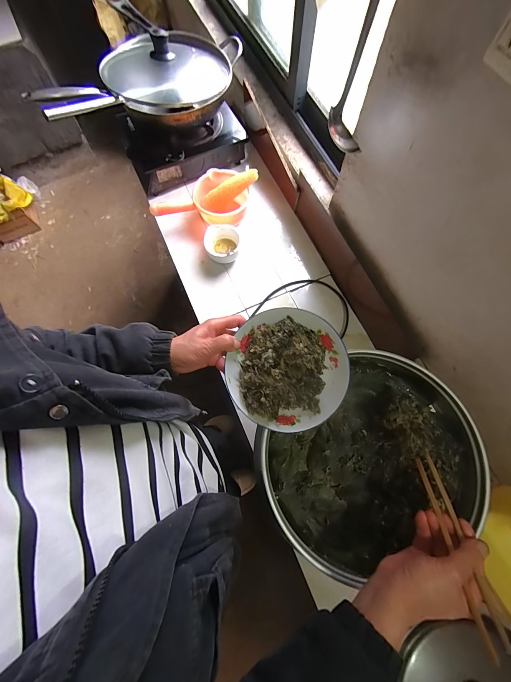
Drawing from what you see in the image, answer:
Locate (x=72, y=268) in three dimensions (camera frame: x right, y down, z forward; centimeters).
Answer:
(-109.7, -43.0, 167.0)

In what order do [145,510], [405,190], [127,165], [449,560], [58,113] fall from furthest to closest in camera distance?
[127,165] > [58,113] > [405,190] > [449,560] > [145,510]

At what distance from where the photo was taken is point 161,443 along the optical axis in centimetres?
31.9

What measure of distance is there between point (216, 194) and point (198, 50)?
39.4 centimetres

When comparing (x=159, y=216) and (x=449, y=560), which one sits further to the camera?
(x=159, y=216)

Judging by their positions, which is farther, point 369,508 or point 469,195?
point 369,508

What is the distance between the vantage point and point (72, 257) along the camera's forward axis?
5.481 ft

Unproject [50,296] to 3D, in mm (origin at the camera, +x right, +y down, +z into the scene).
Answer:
(-1207, -257, 1642)

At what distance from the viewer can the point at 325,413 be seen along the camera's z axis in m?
0.39

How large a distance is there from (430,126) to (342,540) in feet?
2.16

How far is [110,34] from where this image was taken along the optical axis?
121.9cm

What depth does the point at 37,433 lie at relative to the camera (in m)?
0.21

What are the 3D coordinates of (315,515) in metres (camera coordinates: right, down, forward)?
(0.100, 0.289, 0.444)

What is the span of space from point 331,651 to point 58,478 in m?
0.32

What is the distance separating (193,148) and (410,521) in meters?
1.07

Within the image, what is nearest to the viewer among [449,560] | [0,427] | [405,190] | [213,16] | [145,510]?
[0,427]

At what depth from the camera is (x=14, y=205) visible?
149.2cm

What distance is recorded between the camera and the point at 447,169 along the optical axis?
42.0 cm

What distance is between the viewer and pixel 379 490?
1.472 ft

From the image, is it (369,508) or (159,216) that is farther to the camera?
(159,216)

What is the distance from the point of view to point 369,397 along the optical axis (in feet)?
1.65

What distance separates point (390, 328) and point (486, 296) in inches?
14.22

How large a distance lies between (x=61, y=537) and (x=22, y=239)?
2080mm
